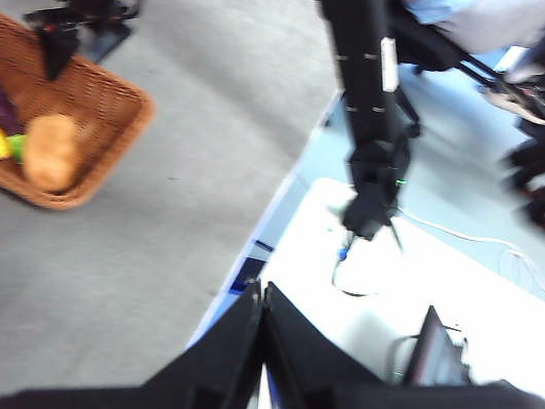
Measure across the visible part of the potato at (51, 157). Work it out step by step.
Actual size: about 9.2 cm
Edge pixels: (46, 191), (58, 114)
Size in the image = sqrt((58 - 46)^2 + (191 - 114)^2) = 78 px
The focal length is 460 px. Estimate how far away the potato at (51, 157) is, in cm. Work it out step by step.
Distance = focal length * actual size / size in the image = 460 * 9.2 / 78 = 54.3 cm
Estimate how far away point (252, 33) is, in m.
0.803
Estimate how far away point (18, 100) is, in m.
0.581
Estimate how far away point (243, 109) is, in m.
0.708
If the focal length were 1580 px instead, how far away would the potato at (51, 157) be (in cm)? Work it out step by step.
Distance = focal length * actual size / size in the image = 1580 * 9.2 / 78 = 186.4 cm
